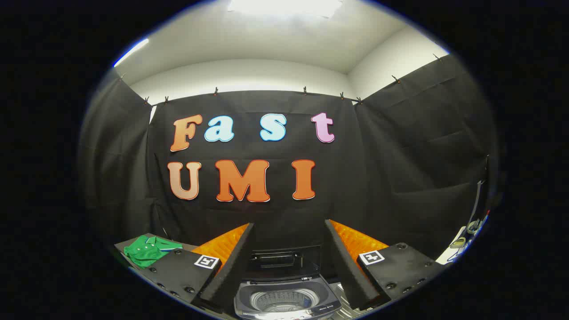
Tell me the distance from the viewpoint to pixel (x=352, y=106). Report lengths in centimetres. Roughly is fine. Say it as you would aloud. one hundred thirty centimetres
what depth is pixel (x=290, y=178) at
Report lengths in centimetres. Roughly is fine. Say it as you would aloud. one hundred centimetres
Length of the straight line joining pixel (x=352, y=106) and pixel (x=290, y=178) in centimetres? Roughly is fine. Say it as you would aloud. one hundred seven centimetres
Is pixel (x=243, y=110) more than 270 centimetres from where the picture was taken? nope
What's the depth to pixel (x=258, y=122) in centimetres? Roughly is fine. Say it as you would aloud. one hundred nine centimetres
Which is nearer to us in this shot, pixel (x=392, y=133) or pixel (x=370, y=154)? pixel (x=392, y=133)
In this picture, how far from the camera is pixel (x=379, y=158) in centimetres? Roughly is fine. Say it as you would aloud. one hundred two centimetres
